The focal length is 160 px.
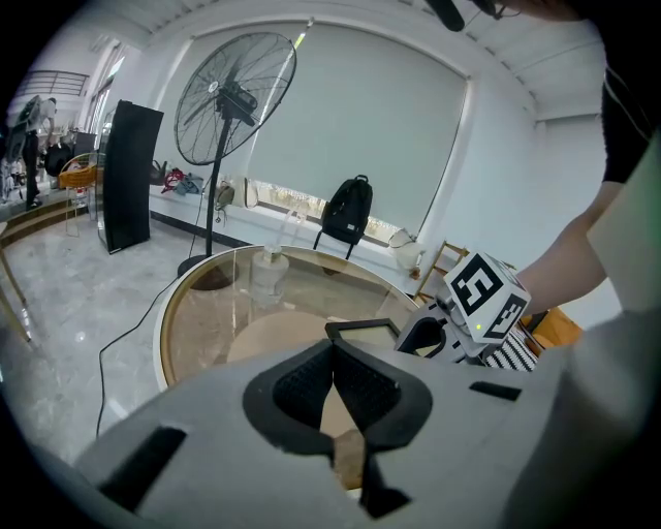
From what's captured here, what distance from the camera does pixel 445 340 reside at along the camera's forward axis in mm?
160

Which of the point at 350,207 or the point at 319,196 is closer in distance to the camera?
the point at 350,207

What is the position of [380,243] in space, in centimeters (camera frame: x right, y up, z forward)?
(50.9, 18.3, 151.1)

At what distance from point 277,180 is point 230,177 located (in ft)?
1.475

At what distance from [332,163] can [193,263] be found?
1.295 metres

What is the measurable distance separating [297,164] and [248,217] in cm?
61.3

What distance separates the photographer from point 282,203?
143.6 cm

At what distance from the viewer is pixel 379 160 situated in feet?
3.794

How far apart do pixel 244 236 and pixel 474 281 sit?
145.8 cm

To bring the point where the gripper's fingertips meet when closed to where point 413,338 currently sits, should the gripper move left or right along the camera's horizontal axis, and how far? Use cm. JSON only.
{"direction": "right", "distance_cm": 12.3}

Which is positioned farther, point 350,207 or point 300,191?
point 300,191

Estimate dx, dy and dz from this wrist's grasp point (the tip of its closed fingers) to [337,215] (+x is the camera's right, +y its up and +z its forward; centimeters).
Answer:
(5.0, 41.2, 106.9)

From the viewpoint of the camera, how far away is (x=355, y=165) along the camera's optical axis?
118.2 centimetres

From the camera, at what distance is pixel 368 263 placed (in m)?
1.297

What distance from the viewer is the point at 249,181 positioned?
3.951 feet

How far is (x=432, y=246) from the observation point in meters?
1.209

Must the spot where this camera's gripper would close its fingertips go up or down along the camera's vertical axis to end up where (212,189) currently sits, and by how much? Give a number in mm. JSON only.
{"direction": "up", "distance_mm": 452}

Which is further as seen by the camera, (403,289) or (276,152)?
(403,289)

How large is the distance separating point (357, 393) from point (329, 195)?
4.501ft

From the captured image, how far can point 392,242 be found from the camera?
1315 mm

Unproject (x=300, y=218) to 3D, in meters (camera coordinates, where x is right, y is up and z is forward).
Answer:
(-0.244, 0.355, 1.244)

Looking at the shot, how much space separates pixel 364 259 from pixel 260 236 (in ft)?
2.934

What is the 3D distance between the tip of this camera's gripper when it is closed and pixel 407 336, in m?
0.171

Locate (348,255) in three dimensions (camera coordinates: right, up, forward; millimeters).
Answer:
(153, 48, 1254)

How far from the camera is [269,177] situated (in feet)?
4.047
